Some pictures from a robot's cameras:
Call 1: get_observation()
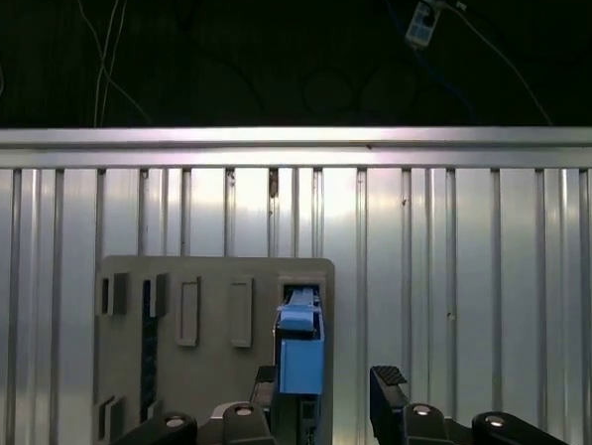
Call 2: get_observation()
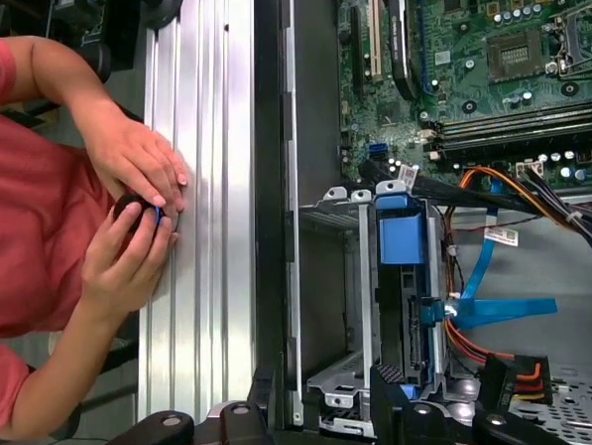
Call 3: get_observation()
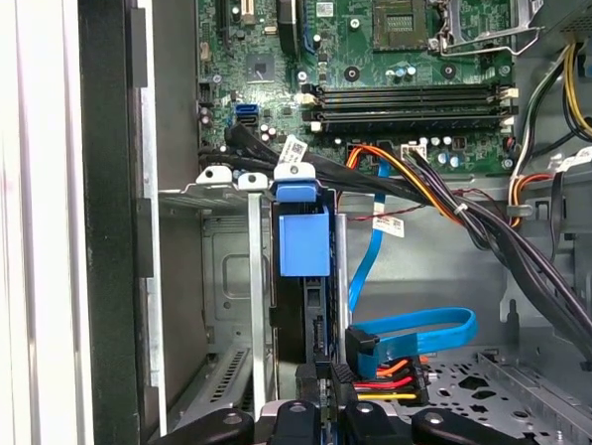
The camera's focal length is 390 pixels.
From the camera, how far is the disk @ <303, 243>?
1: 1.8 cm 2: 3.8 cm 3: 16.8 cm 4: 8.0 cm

3

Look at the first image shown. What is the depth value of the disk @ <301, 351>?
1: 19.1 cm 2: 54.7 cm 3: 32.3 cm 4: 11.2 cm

1

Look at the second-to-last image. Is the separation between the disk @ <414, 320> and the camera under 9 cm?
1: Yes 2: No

2

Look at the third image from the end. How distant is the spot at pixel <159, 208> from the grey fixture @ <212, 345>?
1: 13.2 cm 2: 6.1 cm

1

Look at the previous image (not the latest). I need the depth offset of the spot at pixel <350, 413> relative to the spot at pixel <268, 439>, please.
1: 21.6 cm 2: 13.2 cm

2

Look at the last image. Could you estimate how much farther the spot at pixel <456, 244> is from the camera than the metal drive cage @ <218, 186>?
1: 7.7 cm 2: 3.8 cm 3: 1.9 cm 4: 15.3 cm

4

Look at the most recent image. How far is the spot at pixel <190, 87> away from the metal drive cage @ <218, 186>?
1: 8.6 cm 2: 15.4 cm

2

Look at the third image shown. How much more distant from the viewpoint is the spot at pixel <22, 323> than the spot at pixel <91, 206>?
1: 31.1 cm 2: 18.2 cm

2

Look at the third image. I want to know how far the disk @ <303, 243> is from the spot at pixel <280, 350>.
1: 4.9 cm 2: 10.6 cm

1

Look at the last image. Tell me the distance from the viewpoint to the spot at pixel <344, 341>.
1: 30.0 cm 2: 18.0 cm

2

